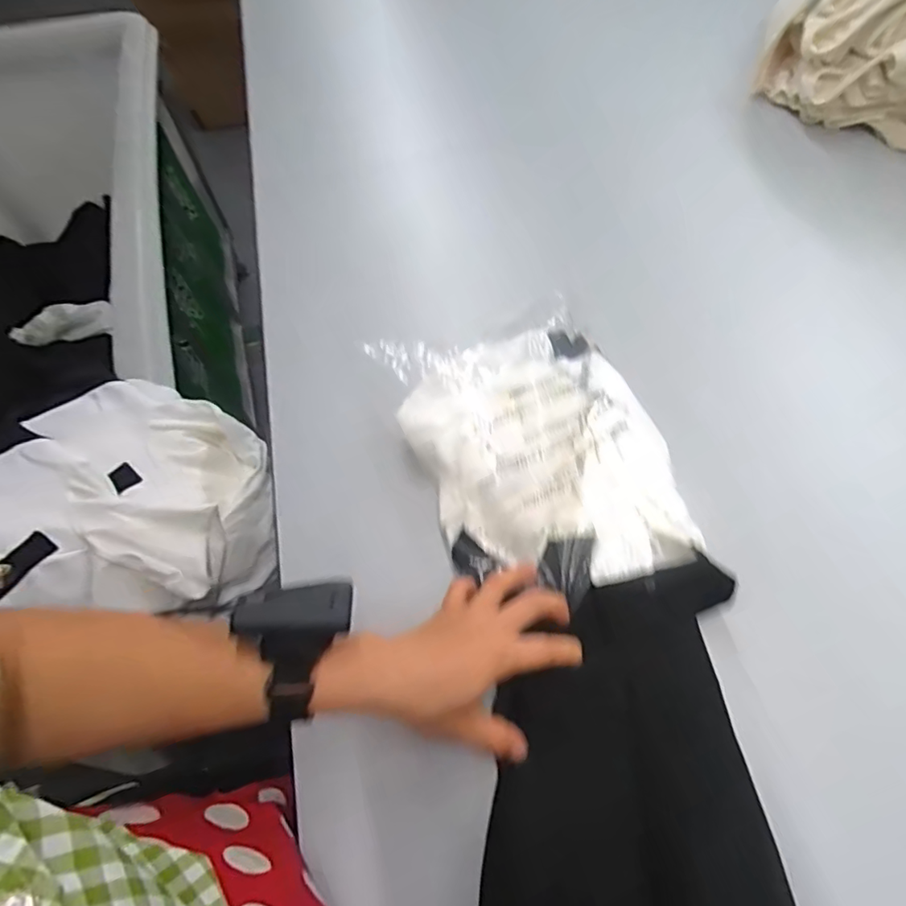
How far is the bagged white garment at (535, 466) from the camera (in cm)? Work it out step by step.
Edge pixels: (365, 347), (706, 549)
Actual size ≈ 36.5 cm
Apparent size = √((706 - 365)² + (549 - 347)²) = 396 px
Focal length ≈ 540 px
Distance from the camera = focal length × actual size / apparent size = 540 × 36.5 / 396 = 49.8 cm
